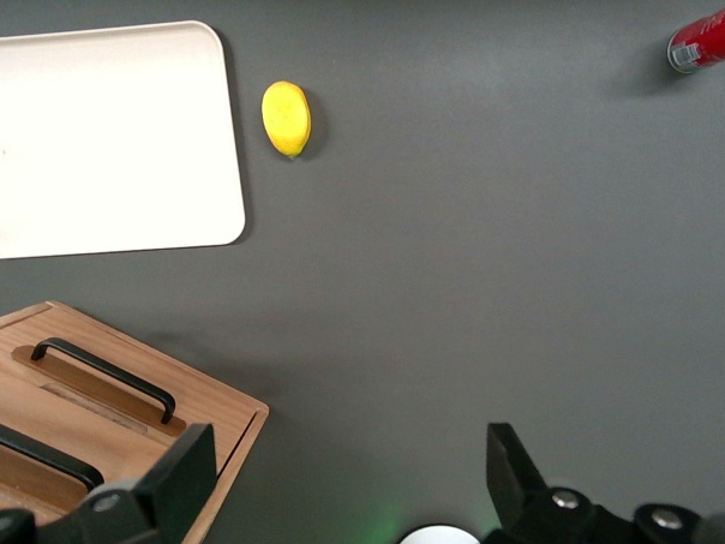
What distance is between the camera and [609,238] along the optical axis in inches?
23.12

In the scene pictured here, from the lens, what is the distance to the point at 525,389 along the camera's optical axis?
64.3 cm

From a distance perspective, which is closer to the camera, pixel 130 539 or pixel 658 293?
pixel 130 539

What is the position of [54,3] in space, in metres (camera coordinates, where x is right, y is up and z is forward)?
(-0.367, 0.321, 0.558)

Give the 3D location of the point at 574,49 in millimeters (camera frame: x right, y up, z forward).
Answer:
(252, 264, 539)

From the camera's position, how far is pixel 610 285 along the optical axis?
1.974ft

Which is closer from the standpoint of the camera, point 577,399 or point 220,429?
point 220,429

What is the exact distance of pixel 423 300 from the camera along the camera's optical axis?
620mm

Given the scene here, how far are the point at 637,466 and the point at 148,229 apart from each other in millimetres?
770

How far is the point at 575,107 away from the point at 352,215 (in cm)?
30.4

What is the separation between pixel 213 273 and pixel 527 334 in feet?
1.423

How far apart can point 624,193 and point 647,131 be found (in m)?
0.078

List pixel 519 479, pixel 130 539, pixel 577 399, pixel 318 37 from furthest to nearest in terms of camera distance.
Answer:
pixel 577 399 → pixel 318 37 → pixel 519 479 → pixel 130 539

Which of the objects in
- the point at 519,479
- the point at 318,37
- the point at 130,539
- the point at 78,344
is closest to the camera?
the point at 130,539

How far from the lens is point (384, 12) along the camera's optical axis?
541mm

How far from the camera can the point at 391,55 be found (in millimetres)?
552

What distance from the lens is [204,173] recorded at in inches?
23.44

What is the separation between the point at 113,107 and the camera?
58.2 centimetres

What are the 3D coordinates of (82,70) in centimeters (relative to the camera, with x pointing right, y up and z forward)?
(-34.4, 24.8, 57.3)

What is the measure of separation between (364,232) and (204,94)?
0.854ft

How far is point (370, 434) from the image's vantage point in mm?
672

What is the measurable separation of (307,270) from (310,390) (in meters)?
0.176
